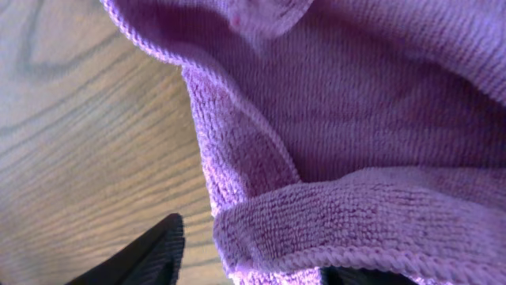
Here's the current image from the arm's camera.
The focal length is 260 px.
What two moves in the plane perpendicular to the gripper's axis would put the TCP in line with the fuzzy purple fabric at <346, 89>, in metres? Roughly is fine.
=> Go 0.04 metres to the right and 0.05 metres up.
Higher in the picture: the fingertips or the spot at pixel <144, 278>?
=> The fingertips are higher in the picture.
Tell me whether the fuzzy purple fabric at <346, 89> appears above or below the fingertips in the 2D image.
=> In the 2D image, the fuzzy purple fabric at <346, 89> is above the fingertips.
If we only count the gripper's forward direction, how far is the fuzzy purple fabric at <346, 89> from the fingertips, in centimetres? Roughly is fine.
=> It's 3 centimetres.
